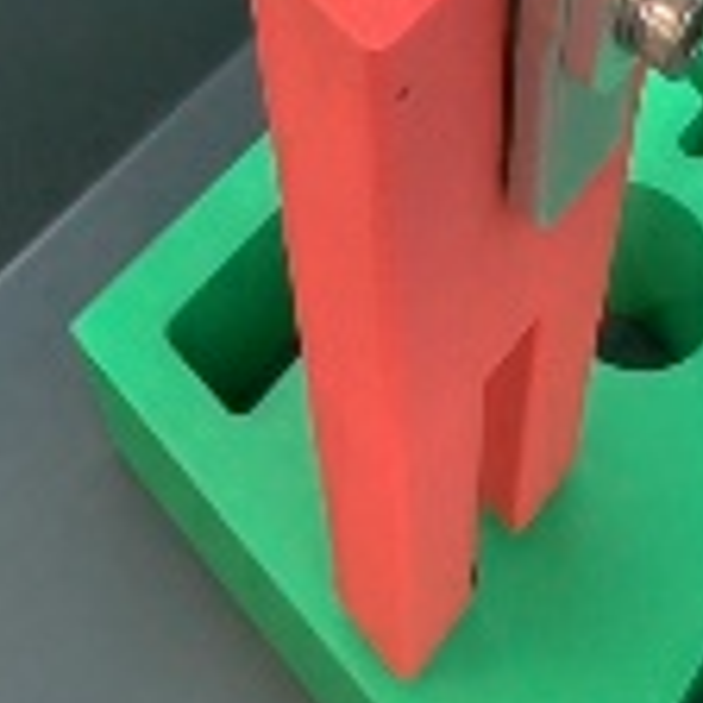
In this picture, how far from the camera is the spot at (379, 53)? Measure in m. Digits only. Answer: 0.104
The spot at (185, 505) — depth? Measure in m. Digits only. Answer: 0.281
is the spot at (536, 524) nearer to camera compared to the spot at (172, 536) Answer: Yes.
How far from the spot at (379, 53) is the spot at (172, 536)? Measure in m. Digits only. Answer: 0.222
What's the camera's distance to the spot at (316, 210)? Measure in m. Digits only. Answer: 0.131
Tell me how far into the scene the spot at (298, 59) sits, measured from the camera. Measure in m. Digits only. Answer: 0.115
